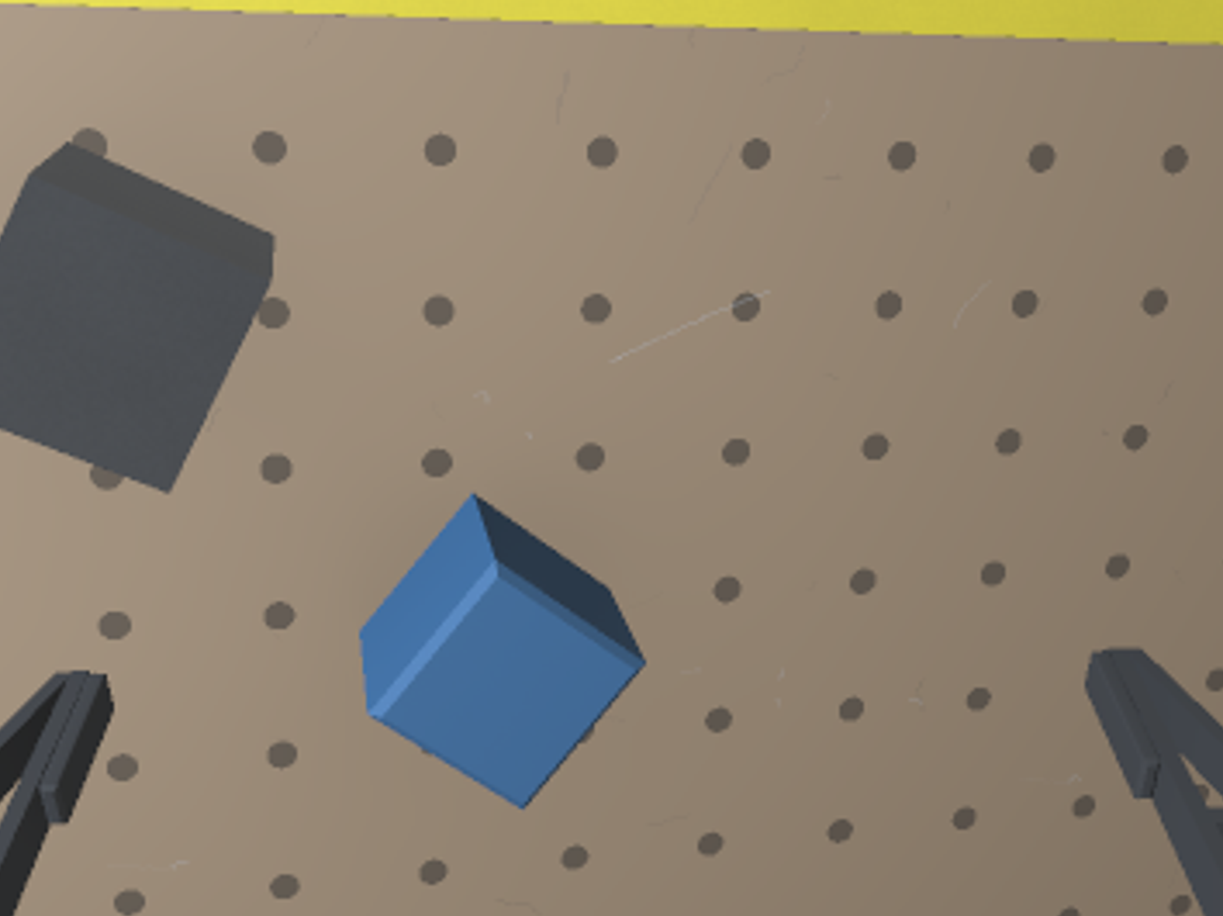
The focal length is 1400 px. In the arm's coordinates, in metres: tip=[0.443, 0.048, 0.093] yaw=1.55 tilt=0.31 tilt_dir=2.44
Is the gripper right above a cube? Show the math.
Cube: at (495, 655)
Spot straight below the gripper: (502, 446)
Gap right in the image ≈ -0.006 m
Gap up in the image ≈ -0.019 m
Image right, in the arm's axes = (cos(yaw), sin(yaw)) = (cos(1.55), sin(1.55)) = (0.021, 1.000)
Image up, in the arm's axes = (-sin(yaw), cos(yaw)) = (-1.000, 0.021)
Move = gap right * image right + gap up * image up = -0.006 * (0.021, 1.000) + (-0.019) * (-1.000, 0.021) = (0.019, -0.006) m
Target = tip + move = (0.443, 0.048) + (0.019, -0.006) = (0.462, 0.042) m
Length of the move = sqrt(0.019^2 + (-0.006)^2) = 0.01992 m
Lined up (within 0.02 m)? 0.01992 < 0.02, so yes
